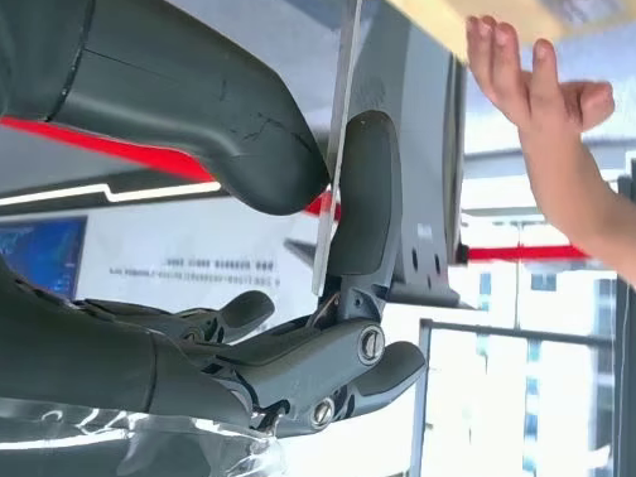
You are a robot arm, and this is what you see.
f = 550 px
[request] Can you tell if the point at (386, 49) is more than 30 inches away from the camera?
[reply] Yes
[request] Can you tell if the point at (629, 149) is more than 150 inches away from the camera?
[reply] No
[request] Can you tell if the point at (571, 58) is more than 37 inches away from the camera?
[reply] Yes
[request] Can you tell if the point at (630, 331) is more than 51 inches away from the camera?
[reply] Yes
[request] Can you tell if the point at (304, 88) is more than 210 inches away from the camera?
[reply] No
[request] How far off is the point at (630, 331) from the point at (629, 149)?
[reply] Approximately 1.035 metres.
